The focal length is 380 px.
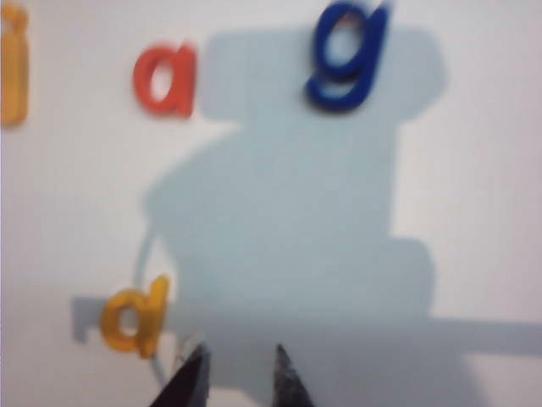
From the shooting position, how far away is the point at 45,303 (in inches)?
6.15

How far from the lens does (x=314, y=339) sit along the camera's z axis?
145 millimetres

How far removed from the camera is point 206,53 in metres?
0.134

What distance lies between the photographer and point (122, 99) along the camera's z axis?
0.460 ft

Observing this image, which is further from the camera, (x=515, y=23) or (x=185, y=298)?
(x=185, y=298)

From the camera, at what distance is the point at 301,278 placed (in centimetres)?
14.2

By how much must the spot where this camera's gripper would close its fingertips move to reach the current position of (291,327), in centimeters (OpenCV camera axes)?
(1.5, 1.0, 5.0)

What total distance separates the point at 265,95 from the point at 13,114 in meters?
0.095

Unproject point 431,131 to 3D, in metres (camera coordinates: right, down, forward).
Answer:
(0.052, -0.024, 0.129)

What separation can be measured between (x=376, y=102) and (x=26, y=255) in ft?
0.479

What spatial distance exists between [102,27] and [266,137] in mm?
70

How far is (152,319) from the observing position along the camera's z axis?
14.9cm

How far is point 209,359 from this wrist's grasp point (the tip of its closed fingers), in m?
0.063

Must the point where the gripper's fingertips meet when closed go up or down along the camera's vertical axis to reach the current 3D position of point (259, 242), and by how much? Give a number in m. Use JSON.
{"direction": "up", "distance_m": 0.022}

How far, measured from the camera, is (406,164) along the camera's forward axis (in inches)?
5.19

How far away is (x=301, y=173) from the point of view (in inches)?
5.37

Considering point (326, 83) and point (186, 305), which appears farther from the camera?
point (186, 305)

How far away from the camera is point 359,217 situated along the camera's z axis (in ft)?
0.447

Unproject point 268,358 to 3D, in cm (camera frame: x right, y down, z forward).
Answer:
(-0.3, 6.0, 14.9)

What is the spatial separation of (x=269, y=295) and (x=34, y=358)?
0.341 ft

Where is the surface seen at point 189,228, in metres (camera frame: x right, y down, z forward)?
(-0.032, 0.010, 0.144)

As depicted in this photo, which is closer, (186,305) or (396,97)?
(396,97)

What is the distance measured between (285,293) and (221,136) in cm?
6.2

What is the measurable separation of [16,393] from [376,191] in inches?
6.79

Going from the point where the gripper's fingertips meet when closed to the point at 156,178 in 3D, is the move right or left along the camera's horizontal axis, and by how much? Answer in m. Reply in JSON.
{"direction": "left", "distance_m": 0.035}
